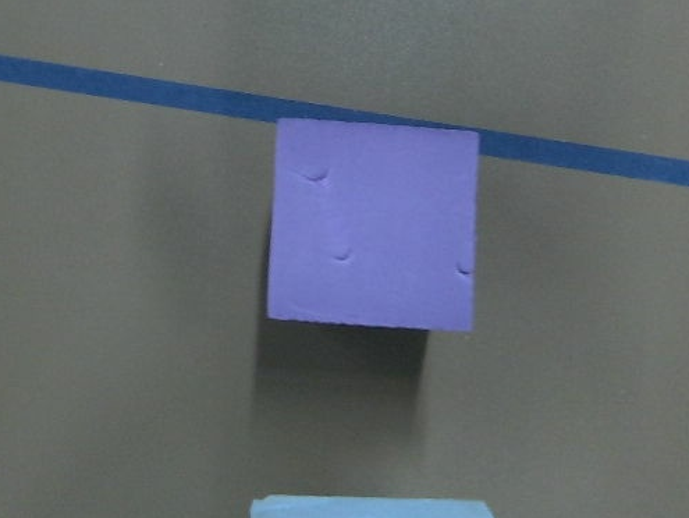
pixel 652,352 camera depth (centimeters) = 26
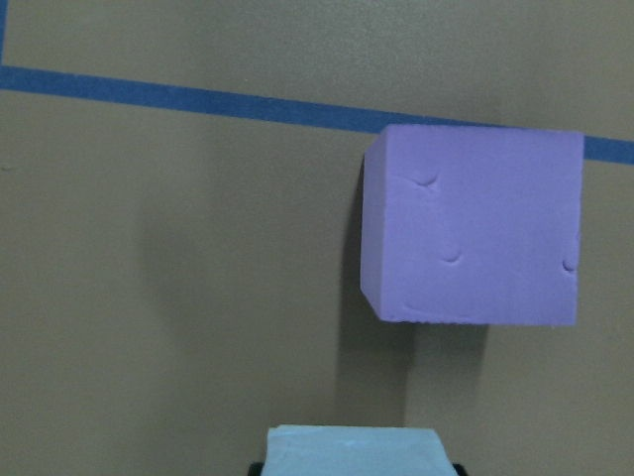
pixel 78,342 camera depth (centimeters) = 20
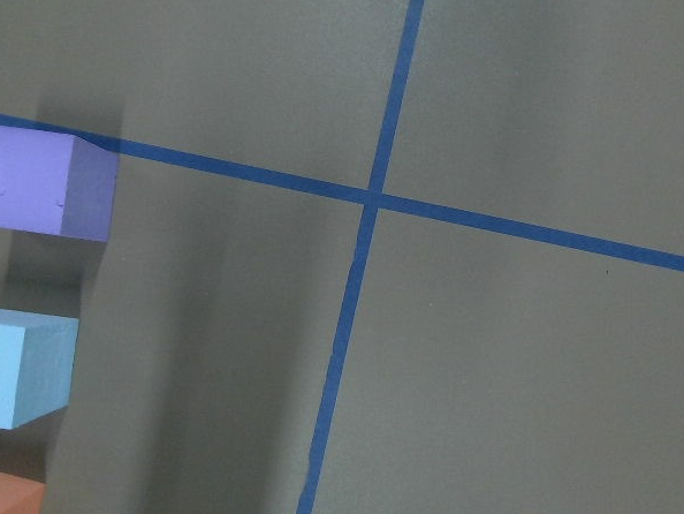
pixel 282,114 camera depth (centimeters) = 37
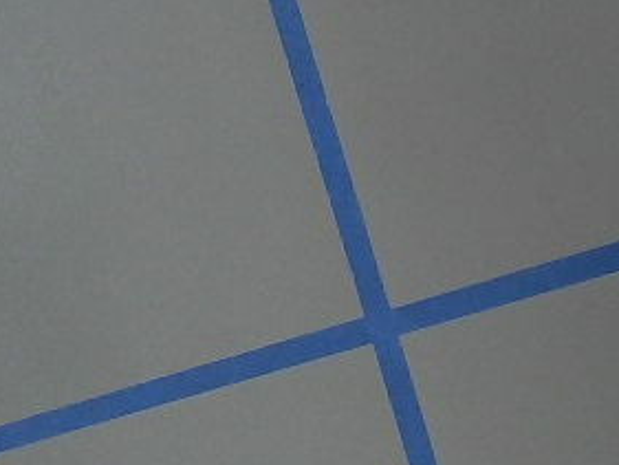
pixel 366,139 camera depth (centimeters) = 37
